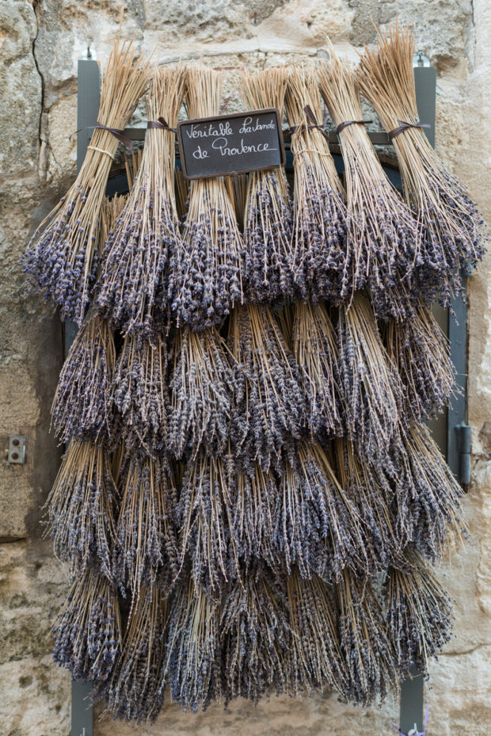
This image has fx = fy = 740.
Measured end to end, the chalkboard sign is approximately 155 mm.
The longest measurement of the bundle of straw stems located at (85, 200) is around 400 mm.
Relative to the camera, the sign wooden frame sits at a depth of 1102 mm.
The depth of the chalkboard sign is 1102 mm.
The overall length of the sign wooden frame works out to 155 mm.
